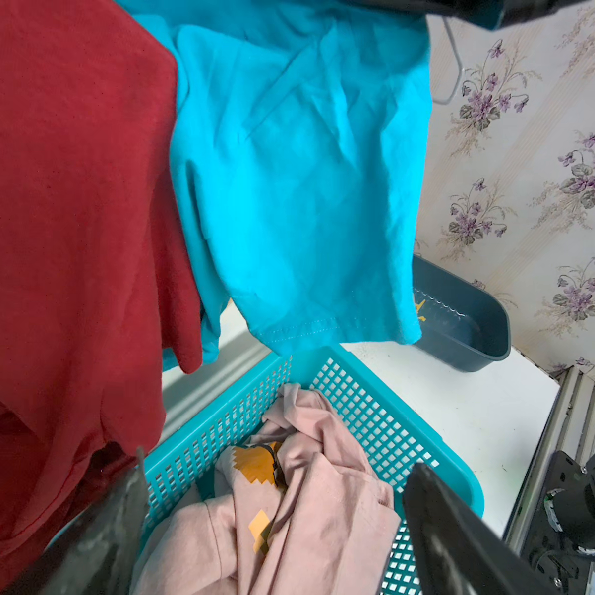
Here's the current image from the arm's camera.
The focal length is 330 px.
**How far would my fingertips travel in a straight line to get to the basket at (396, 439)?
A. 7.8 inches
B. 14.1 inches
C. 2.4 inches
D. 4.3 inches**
B

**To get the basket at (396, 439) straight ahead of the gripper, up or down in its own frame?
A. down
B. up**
A

